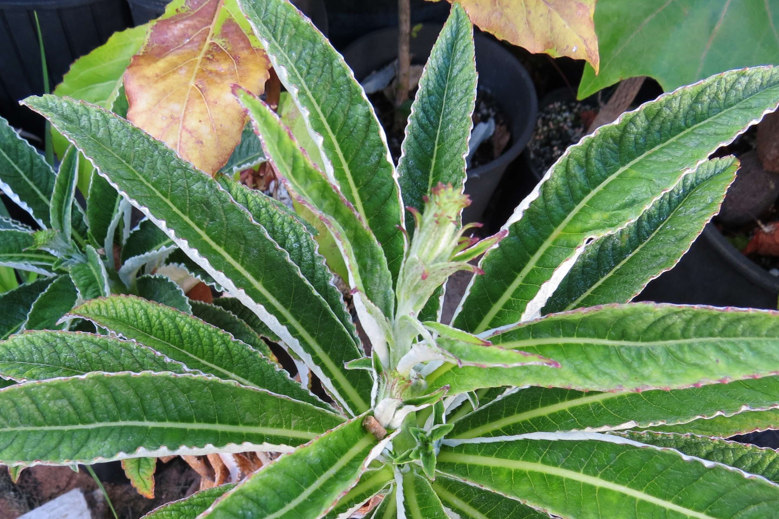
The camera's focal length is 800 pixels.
Question: Now determine: the black plastic nursery pot @ [489, 79] or the yellowing leaf @ [195, 75], which is farther from the camera?
Answer: black plastic nursery pot

Question: how wide would u say the black plastic nursery pot @ [489, 79] is
Give it in centimetres. Number only.
Answer: 15

